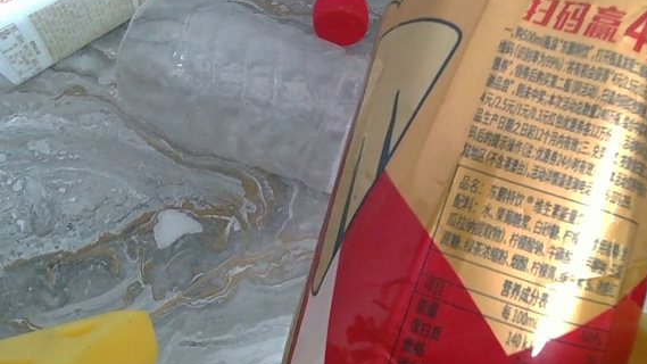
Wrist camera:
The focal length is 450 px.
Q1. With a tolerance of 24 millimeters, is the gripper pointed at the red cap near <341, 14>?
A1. no

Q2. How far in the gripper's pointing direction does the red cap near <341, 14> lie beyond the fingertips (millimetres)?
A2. 188 millimeters.

